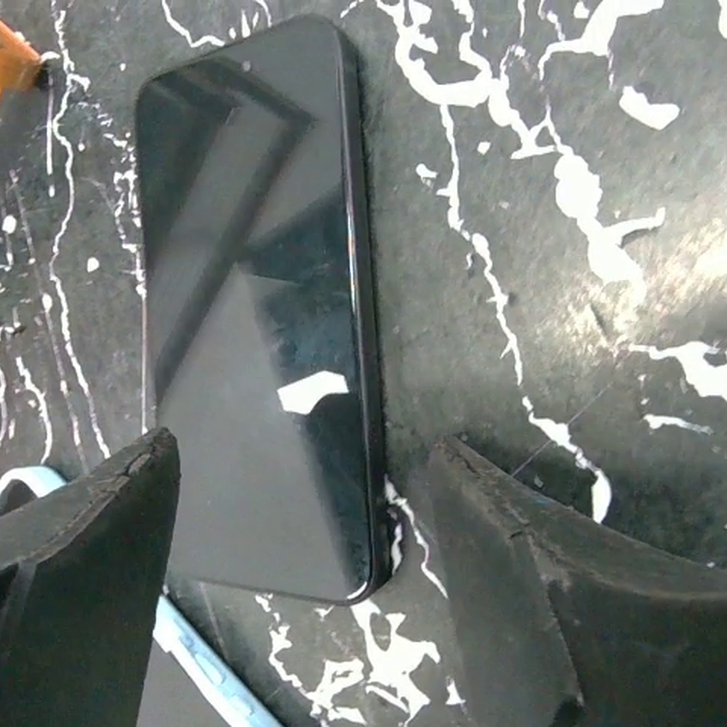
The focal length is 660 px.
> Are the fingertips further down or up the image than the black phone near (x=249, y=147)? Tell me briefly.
In the image, the fingertips appear further down.
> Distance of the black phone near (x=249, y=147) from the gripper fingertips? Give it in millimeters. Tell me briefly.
About 81 millimetres straight-line.
